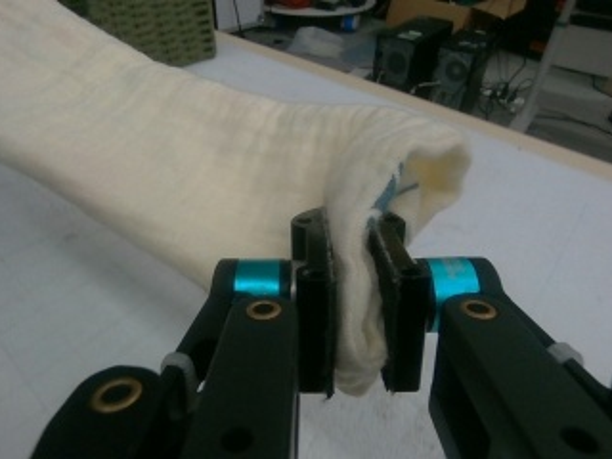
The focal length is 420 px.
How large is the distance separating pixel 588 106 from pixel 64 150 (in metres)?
2.49

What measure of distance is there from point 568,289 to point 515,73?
245.8cm

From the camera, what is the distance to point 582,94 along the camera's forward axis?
215.2 centimetres

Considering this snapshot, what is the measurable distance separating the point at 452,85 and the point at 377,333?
5.800 feet

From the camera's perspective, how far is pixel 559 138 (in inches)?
70.64

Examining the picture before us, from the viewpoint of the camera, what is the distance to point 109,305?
0.24 metres

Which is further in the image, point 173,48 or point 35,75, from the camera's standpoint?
point 173,48

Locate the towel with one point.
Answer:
(136,144)

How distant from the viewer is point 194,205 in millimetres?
146

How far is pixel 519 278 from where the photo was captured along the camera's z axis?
0.27 m

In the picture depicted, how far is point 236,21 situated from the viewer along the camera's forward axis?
2405 millimetres

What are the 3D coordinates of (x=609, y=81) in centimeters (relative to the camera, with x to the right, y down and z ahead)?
(156.9, -76.8, 215.0)

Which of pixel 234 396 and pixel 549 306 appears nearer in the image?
pixel 234 396

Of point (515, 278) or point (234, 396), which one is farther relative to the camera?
point (515, 278)

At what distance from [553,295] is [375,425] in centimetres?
14.5

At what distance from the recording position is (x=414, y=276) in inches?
3.02

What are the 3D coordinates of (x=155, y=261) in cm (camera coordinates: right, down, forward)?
(-9.6, 2.0, 26.6)

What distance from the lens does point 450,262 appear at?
0.08 meters
